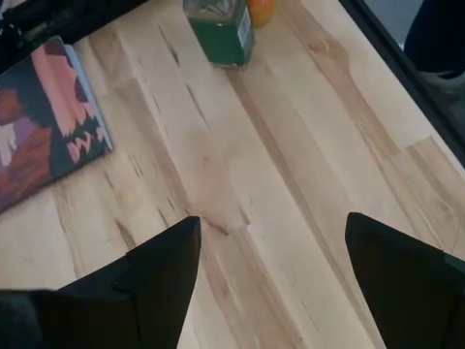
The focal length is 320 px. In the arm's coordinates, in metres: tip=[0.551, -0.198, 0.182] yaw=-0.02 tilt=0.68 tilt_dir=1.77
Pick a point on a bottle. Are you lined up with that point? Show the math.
Bottle: at (220, 28)
Where the gripper would land if it went straight down: (294, 261)
Gap right in the picture ≈ -0.050 m
Gap up in the picture ≈ 0.189 m
Picture right, in the arm's axes = (cos(yaw), sin(yaw)) = (cos(-0.02), sin(-0.02)) = (1.000, -0.020)
Picture up, in the arm's axes = (-sin(yaw), cos(yaw)) = (0.020, 1.000)
Move = gap right × picture right + gap up × picture up = -0.050 × (1.000, -0.020) + 0.189 × (0.020, 1.000) = (-0.046, 0.190) m
New position = tip + move = (0.551, -0.198) + (-0.046, 0.190) = (0.505, -0.008) m
Length of the move = √((-0.046)² + 0.190²) = 0.195 m
Lined up (within 0.02 m)? 0.195 ≥ 0.02, so no
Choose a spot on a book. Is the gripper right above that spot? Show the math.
Book: at (13, 145)
Where the gripper would land if it went straight down: (294, 261)
Gap right in the picture ≈ -0.299 m
Gap up in the picture ≈ 0.125 m
Picture right, in the arm's axes = (cos(yaw), sin(yaw)) = (cos(-0.02), sin(-0.02)) = (1.000, -0.020)
Picture up, in the arm's axes = (-sin(yaw), cos(yaw)) = (0.020, 1.000)
Move = gap right × picture right + gap up × picture up = -0.299 × (1.000, -0.020) + 0.125 × (0.020, 1.000) = (-0.296, 0.131) m
New position = tip + move = (0.551, -0.198) + (-0.296, 0.131) = (0.255, -0.067) m
Length of the move = √((-0.296)² + 0.131²) = 0.324 m
Lined up (within 0.02 m)? 0.324 ≥ 0.02, so no
